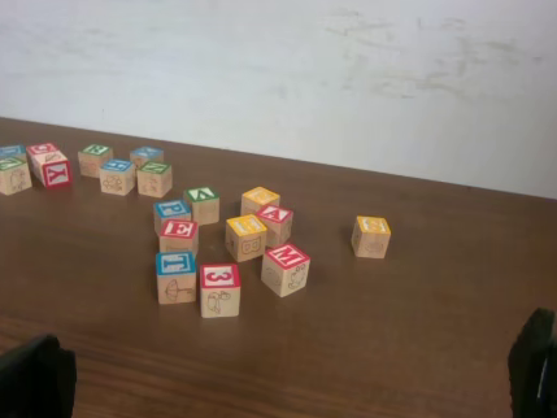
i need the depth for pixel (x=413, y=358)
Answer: roughly 321 mm
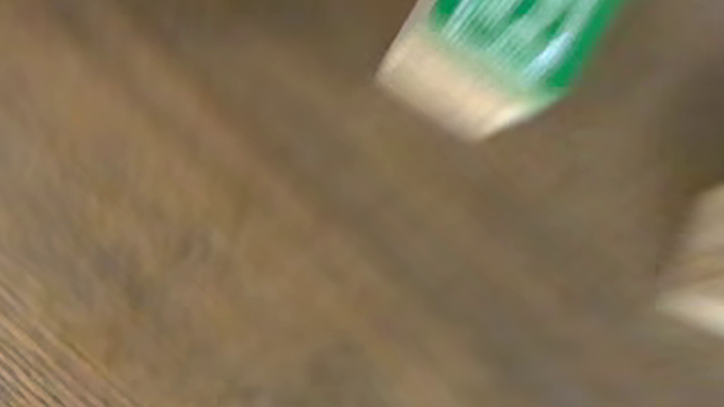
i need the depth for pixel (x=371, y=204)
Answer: roughly 170 mm
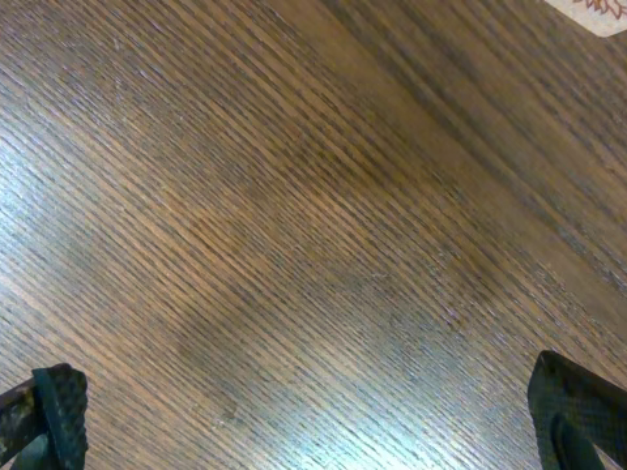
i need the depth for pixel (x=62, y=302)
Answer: roughly 114 mm
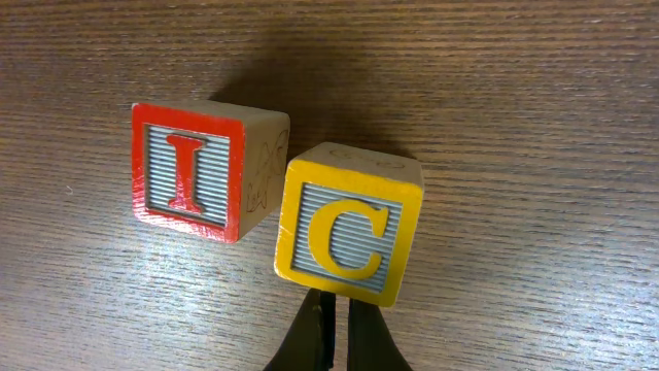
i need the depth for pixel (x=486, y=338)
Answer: roughly 105 mm
